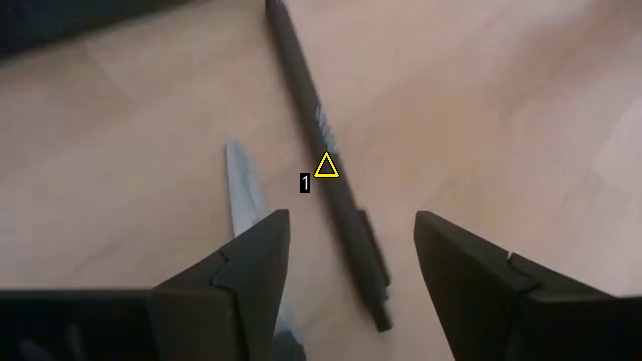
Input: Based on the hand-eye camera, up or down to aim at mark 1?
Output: Up
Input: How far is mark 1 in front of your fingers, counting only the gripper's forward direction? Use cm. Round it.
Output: Roughly 2 cm
